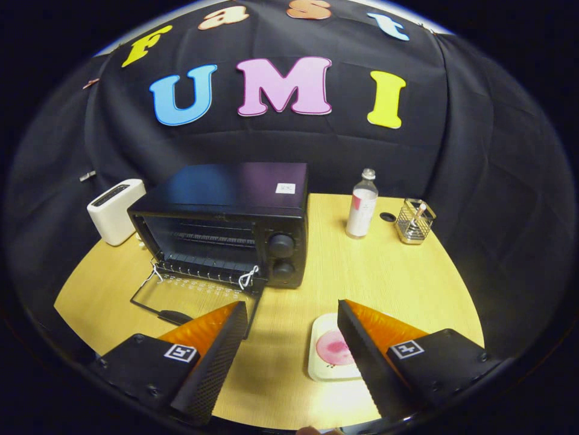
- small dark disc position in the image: (387, 216)
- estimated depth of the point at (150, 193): 34.1 centimeters.
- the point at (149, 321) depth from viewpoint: 27.3 centimeters.
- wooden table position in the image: (410, 284)
